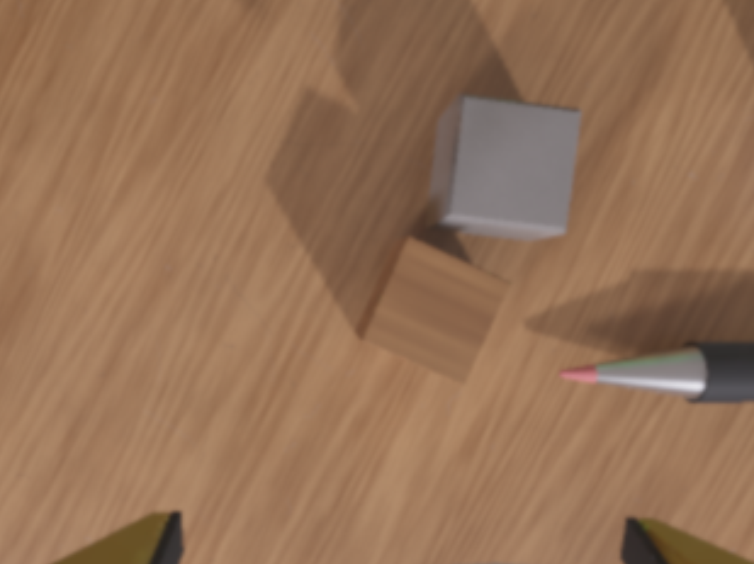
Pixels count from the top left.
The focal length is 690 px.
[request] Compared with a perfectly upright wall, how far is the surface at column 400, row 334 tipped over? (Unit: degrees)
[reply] 90
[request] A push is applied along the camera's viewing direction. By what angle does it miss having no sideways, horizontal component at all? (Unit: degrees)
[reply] 5
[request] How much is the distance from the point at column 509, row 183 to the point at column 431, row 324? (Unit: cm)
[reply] 3.5
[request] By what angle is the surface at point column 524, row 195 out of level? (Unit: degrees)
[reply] 0
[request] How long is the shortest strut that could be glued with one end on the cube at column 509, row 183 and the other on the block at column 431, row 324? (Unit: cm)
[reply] 0.6
